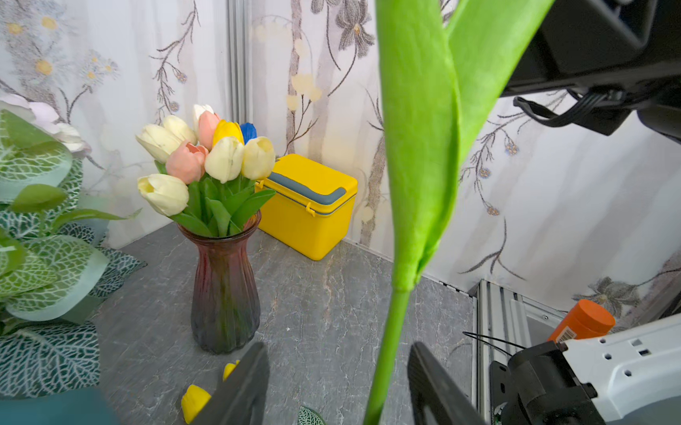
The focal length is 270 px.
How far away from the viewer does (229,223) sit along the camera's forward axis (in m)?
0.296

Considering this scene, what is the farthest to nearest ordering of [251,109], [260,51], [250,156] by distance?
[251,109] > [260,51] > [250,156]

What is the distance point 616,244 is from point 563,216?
0.102m

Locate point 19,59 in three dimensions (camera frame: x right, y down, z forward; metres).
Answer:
(-0.463, -0.207, 0.366)

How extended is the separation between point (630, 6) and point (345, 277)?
0.537 m

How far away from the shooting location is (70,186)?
0.567 feet

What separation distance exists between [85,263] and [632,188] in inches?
29.91

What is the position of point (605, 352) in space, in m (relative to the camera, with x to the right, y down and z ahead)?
(0.292, 0.145, 0.303)

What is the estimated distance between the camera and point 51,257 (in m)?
0.163

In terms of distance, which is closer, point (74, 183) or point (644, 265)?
point (74, 183)

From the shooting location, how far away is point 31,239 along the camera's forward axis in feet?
0.509

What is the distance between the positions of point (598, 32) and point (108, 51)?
2.150ft

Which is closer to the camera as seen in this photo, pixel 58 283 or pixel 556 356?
pixel 58 283

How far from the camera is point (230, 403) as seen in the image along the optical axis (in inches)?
2.60

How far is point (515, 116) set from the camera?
50.5cm

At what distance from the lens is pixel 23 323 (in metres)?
0.170

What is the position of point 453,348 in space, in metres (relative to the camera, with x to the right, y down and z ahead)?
(0.204, 0.231, 0.491)

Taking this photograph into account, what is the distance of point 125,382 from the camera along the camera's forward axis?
1.154 feet

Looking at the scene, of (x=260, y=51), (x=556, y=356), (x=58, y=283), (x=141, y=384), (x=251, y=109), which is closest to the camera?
(x=58, y=283)

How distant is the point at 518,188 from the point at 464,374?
352 mm

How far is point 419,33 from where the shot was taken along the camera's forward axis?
59mm

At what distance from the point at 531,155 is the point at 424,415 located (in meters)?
0.590

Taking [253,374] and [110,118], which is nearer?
[253,374]
